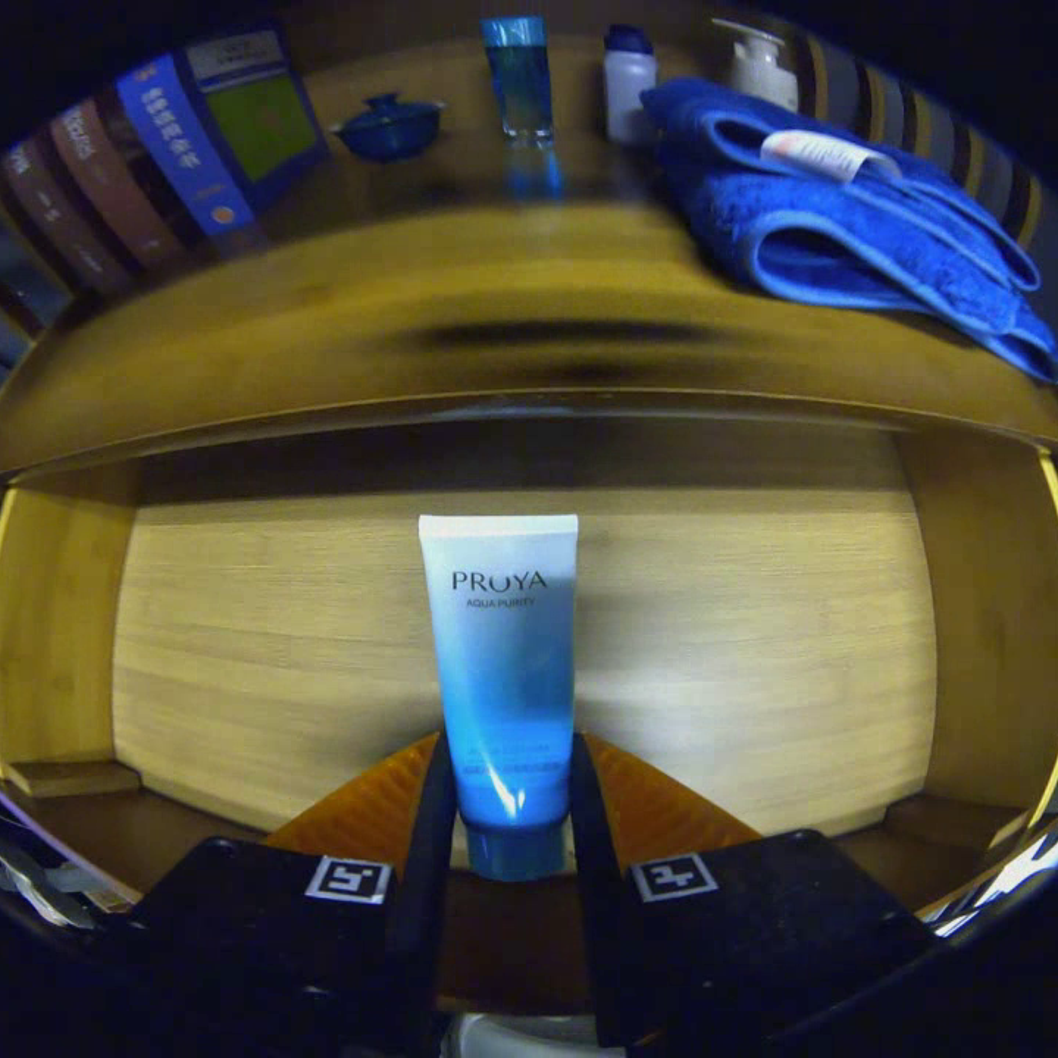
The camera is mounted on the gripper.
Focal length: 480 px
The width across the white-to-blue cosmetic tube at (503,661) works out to 3.3 centimeters.
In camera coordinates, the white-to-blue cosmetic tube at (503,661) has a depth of 11.0 centimeters.
